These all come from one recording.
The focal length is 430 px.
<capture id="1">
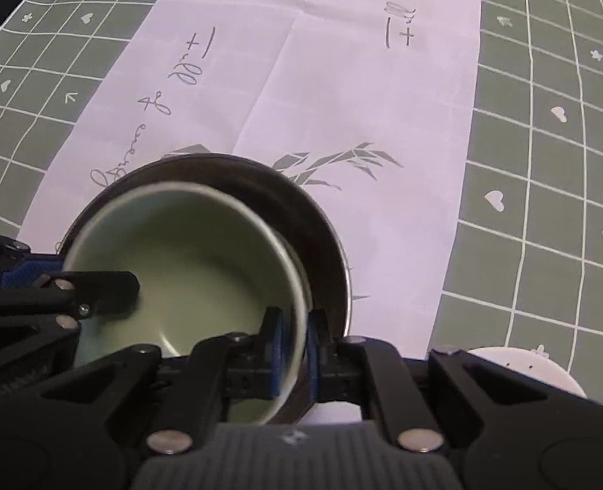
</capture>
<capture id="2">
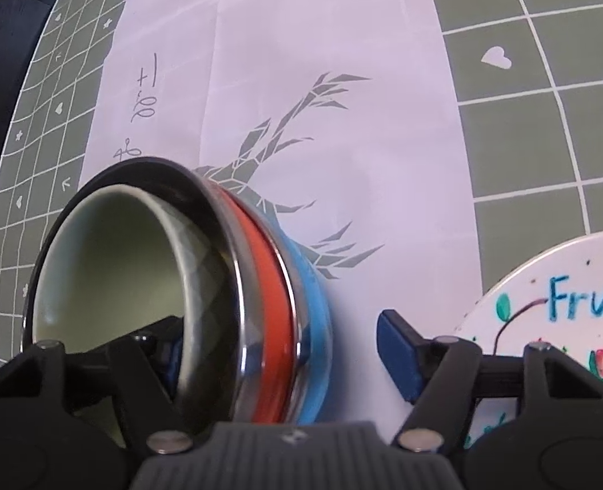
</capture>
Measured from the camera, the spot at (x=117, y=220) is 140 mm away.
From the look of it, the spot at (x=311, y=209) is 208 mm from the camera.
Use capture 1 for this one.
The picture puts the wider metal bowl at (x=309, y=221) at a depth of 152 mm.
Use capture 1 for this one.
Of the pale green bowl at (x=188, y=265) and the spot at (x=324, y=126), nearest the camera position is the pale green bowl at (x=188, y=265).
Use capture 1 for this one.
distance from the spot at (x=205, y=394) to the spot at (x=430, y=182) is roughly 230 mm
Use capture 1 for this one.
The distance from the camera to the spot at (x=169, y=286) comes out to 163 mm.
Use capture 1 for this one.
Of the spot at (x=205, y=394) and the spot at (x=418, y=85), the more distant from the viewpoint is the spot at (x=418, y=85).
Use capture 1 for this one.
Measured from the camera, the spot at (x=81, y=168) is 287 mm away.
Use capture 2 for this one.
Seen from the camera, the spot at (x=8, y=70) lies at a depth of 471 mm.
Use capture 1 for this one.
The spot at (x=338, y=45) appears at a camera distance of 310 mm.
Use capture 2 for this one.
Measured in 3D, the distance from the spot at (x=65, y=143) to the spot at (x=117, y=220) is 277 mm.
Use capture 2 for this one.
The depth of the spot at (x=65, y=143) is 351 mm.
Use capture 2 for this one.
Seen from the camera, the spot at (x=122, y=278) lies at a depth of 151 mm.
